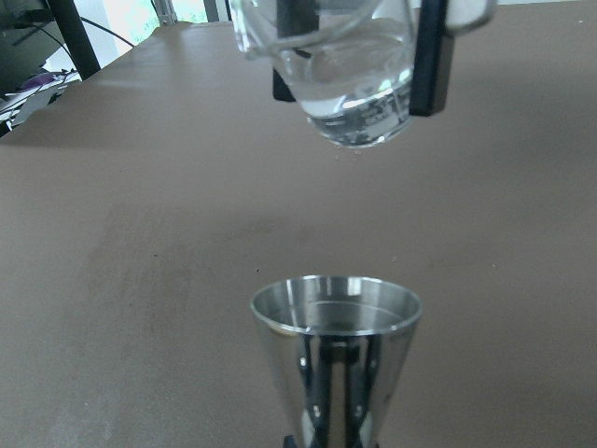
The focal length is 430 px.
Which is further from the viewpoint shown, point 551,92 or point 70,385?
point 551,92

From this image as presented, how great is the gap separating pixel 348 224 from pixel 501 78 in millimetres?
368

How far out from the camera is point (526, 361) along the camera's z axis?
0.854ft

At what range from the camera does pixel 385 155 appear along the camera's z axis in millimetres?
463

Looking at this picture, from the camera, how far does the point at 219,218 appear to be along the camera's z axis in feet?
1.332

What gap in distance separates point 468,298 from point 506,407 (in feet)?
0.264

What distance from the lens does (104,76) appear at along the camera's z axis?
30.45 inches

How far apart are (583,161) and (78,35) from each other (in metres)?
0.796

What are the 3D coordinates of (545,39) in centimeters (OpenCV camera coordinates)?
(39.2, -29.8, 68.8)

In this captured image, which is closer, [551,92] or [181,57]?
[551,92]

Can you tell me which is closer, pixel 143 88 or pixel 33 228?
pixel 33 228

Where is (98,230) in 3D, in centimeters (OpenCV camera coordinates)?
(-19.0, 0.3, 41.1)

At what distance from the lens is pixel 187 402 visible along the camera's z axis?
0.863ft

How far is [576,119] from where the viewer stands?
0.480m

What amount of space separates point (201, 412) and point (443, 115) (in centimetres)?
42.5

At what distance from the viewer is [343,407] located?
0.101 meters

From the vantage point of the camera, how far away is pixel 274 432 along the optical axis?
0.243 metres

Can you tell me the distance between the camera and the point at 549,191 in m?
0.385

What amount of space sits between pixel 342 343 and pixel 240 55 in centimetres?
77.4

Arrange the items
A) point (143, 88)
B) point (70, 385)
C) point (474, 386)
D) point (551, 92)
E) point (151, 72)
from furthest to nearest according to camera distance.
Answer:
point (151, 72) > point (143, 88) > point (551, 92) > point (70, 385) > point (474, 386)

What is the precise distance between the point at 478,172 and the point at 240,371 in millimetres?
294

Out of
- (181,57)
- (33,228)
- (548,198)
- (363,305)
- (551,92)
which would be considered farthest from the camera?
(181,57)

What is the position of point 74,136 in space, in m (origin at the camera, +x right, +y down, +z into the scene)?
(-0.303, -0.121, 0.584)
